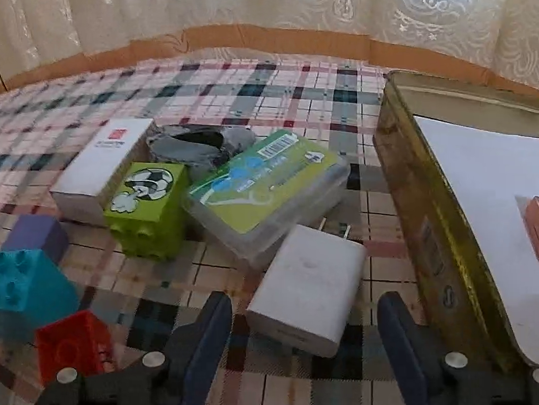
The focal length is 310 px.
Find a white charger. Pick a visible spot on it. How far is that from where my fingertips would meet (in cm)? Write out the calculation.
Where the fingertips would meet: pixel (306, 303), depth ≈ 12.9 cm
White charger: pixel (308, 286), depth ≈ 11.8 cm
Forward = object depth − fingertip depth = 11.8 − 12.9 = -1.1 cm
Right of the fingertips ≈ 0.1 cm
Down from the fingertips ≈ -1.0 cm
Distance = √(forward² + right² + down²) = √((-1.1)² + 0.1² + (-1.0)²) = 1.5 cm
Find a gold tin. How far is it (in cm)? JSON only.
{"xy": [438, 233], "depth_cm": 12.3}
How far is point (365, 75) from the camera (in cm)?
29.4
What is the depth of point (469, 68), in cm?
29.3
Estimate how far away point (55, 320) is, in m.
0.102
